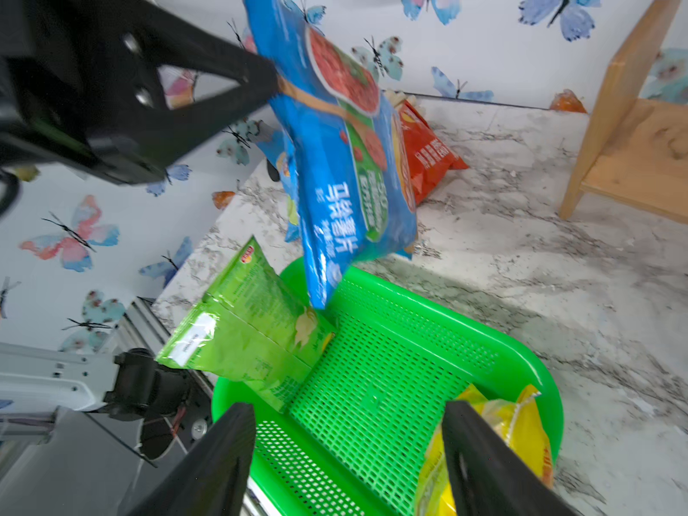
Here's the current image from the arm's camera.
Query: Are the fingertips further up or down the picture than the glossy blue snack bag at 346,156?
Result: down
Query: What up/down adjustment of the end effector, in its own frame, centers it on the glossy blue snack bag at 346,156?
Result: 6.3 cm up
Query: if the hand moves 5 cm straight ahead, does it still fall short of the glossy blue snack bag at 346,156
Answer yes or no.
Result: yes
